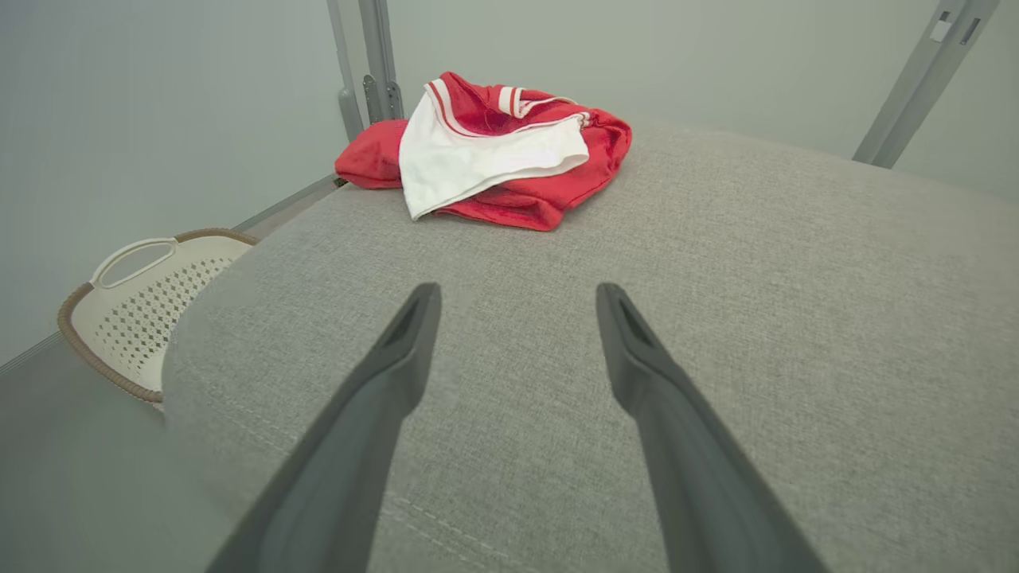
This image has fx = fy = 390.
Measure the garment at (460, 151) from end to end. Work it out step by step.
True span ≈ 20.0 cm
Edges: (364, 131), (608, 182)
Span in pixels = √((608 − 364)² + (182 − 131)²) = 249 px
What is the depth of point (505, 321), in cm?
21.3
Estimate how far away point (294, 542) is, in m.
0.052
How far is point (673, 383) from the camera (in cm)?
7.3
